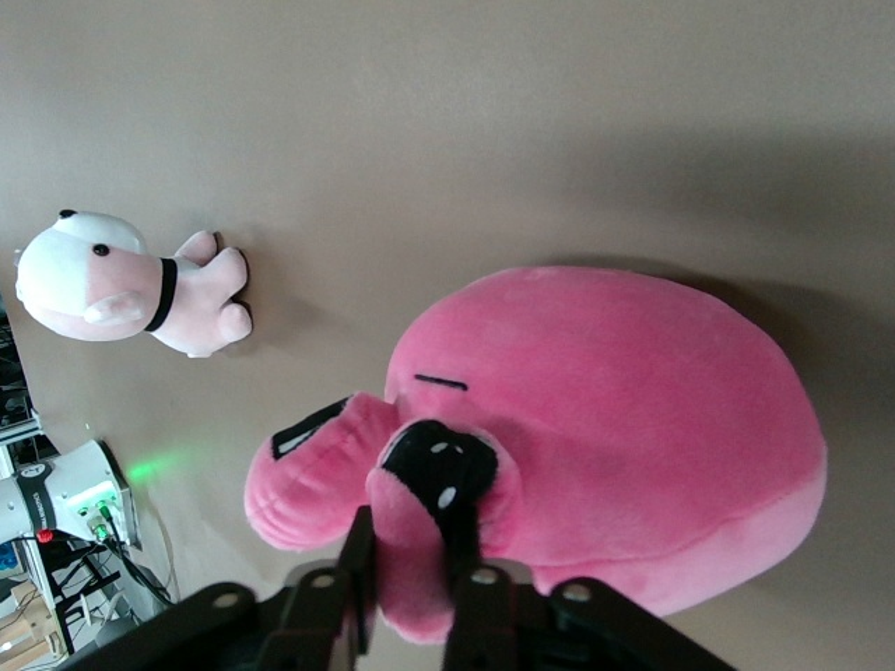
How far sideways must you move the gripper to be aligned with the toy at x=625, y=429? 2.8 in right.
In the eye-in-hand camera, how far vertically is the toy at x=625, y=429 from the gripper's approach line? 1.0 in up.
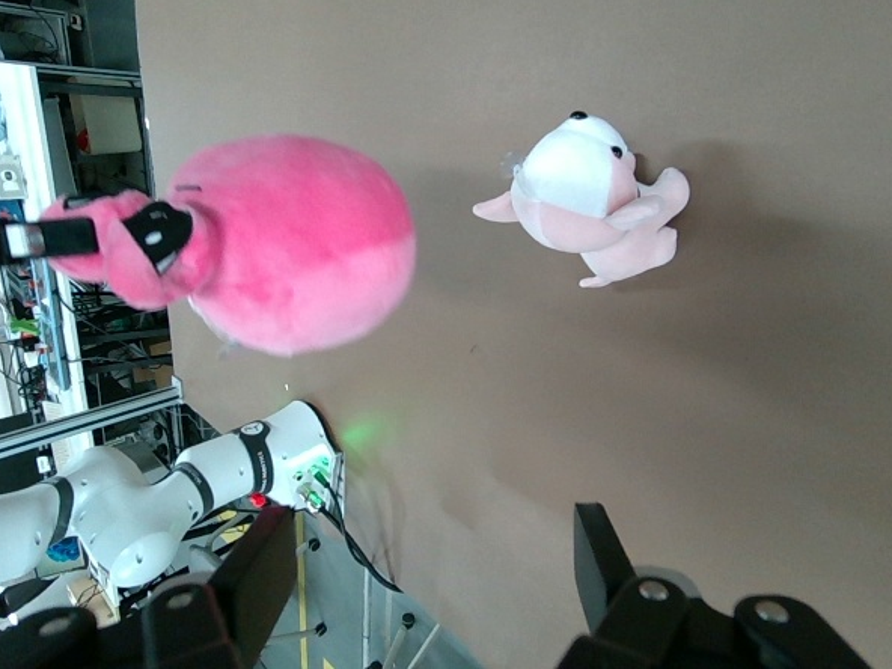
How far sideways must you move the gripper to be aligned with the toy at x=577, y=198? 3.8 in right.
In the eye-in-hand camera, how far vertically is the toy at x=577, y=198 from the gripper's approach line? 4.4 in up.
